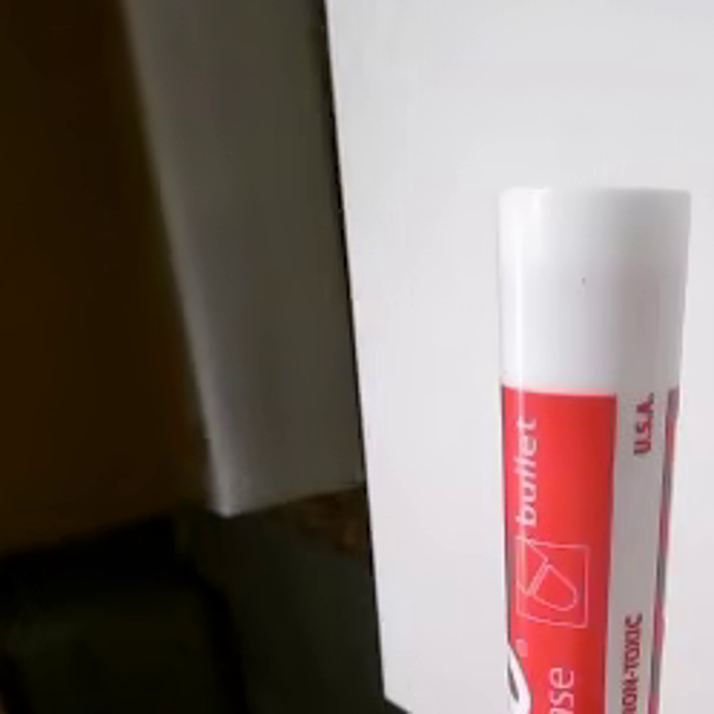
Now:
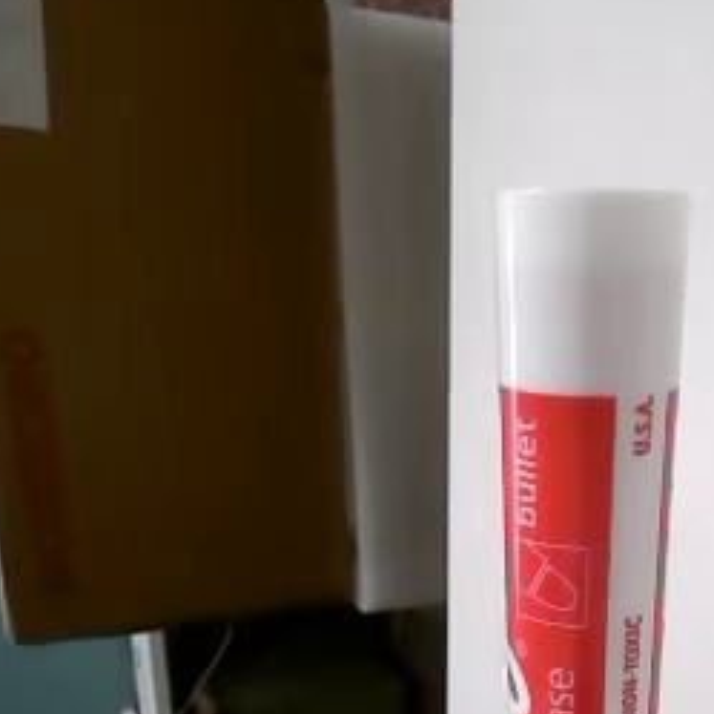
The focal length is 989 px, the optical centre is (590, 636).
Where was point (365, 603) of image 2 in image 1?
[226, 507]
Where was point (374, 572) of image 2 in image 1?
[232, 471]
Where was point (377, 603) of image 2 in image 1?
[238, 506]
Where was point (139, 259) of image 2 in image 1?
out of view
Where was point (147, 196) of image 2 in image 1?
out of view
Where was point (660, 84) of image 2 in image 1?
out of view
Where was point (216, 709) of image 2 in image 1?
out of view
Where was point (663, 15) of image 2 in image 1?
out of view
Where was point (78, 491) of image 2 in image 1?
out of view
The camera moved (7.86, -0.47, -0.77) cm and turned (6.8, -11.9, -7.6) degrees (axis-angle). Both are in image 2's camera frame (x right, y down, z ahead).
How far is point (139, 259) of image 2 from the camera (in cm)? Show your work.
In image 1: out of view, so can't triangulate
Depth by eye ≈ 65.7 cm
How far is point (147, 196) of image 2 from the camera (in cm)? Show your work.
In image 1: out of view, so can't triangulate
Depth by eye ≈ 64.6 cm
